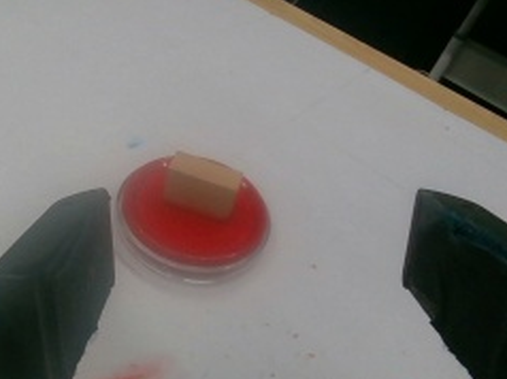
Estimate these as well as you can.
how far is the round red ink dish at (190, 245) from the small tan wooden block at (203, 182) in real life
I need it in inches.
1.2 inches.

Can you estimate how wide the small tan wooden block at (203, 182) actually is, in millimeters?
35 millimeters.

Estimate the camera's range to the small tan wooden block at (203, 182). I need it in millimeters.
221 millimeters.

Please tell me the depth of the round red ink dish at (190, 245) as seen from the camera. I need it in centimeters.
22.0 centimeters.

